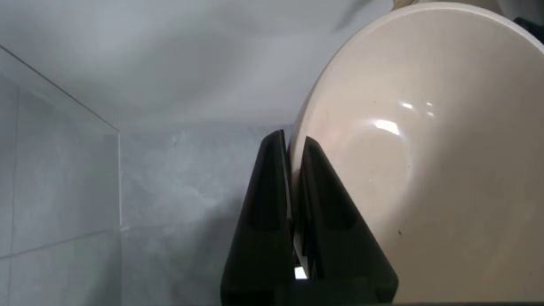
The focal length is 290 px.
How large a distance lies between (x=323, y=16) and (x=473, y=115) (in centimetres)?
16.3

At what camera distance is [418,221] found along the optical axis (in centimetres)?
16.1

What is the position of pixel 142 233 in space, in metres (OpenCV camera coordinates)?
(-0.320, 0.199, 0.704)

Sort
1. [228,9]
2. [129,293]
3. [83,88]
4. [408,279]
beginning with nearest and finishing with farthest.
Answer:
[408,279] < [228,9] < [83,88] < [129,293]

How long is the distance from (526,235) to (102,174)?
644mm

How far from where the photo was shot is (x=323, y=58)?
361 millimetres

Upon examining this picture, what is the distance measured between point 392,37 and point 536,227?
0.11 meters

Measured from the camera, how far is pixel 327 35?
30.3 centimetres

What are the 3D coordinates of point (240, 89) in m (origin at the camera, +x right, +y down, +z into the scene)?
(-0.048, -0.095, 0.436)

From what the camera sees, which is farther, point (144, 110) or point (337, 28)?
point (144, 110)

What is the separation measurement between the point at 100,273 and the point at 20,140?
1.192ft

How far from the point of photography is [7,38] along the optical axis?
24.4 cm

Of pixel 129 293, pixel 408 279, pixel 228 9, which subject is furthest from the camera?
pixel 129 293

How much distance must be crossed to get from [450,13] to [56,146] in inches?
18.99

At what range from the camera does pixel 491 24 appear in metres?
0.13

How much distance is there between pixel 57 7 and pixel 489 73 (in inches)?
11.27

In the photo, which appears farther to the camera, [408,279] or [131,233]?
[131,233]

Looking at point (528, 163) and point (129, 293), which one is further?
point (129, 293)

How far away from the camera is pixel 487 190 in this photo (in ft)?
0.51

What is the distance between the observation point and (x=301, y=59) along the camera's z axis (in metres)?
0.36

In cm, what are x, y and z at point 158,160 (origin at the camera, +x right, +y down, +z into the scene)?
(-28.6, 1.9, 72.2)

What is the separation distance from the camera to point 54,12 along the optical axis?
21.8cm

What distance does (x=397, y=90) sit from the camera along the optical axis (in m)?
0.15
